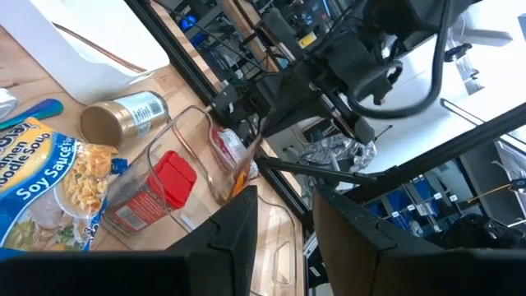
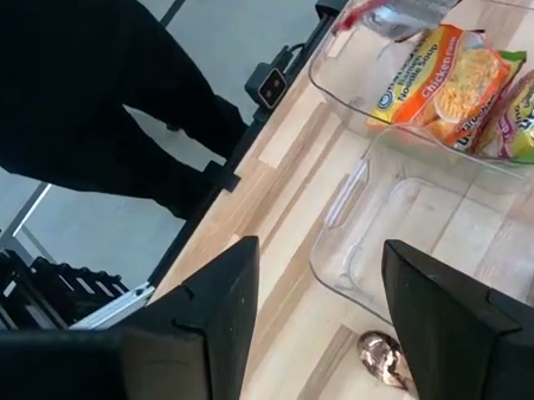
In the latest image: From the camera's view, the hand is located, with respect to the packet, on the left.
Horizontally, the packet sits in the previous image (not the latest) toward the left.
